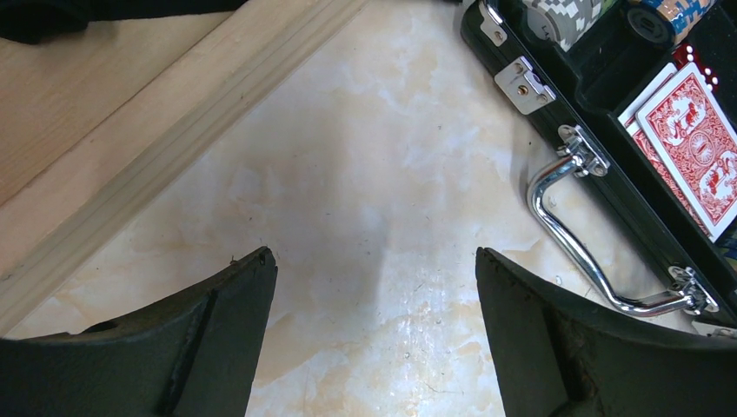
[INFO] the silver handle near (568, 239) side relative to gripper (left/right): Right
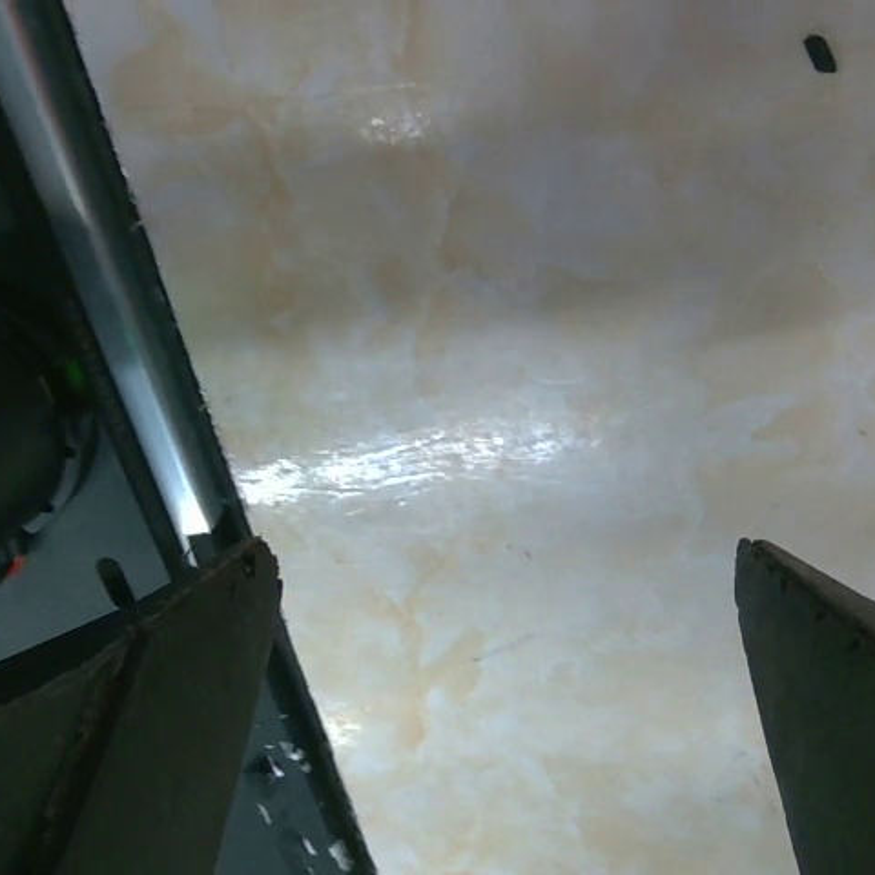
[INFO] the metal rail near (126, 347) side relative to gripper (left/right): Left
